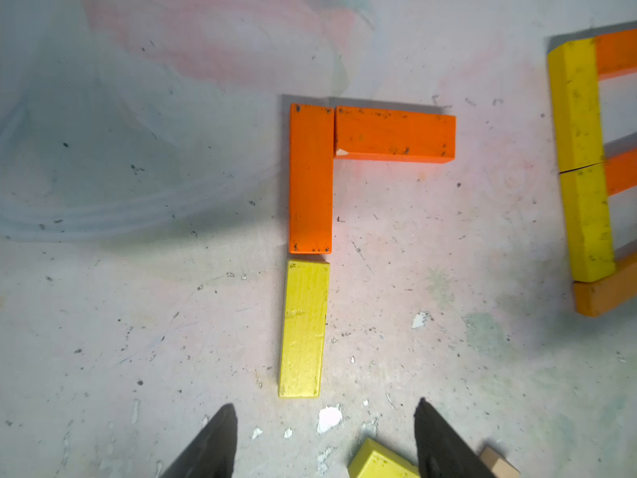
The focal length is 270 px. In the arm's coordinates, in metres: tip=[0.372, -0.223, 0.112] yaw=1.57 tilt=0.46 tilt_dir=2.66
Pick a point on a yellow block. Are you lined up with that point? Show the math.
Yellow block: at (304, 329)
Where the gripper would land: (297, 325)
Error right in the image ~ 0.004 m
Error up in the image ~ -0.003 m
Image right, in the arm's axes = (cos(yaw), sin(yaw)) = (cos(1.57), sin(1.57)) = (0.001, 1.000)
Image up, in the arm's axes = (-sin(yaw), cos(yaw)) = (-1.000, 0.001)
Move = error right * image right + error up * image up = 0.004 * (0.001, 1.000) + (-0.003) * (-1.000, 0.001) = (0.003, 0.004) m
New position = tip + move = (0.372, -0.223) + (0.003, 0.004) = (0.375, -0.219) m
Length of the move = sqrt(0.003**2 + 0.004**2) = 0.005 m
Lined up (within 0.02 m)? 0.005 < 0.02, so yes
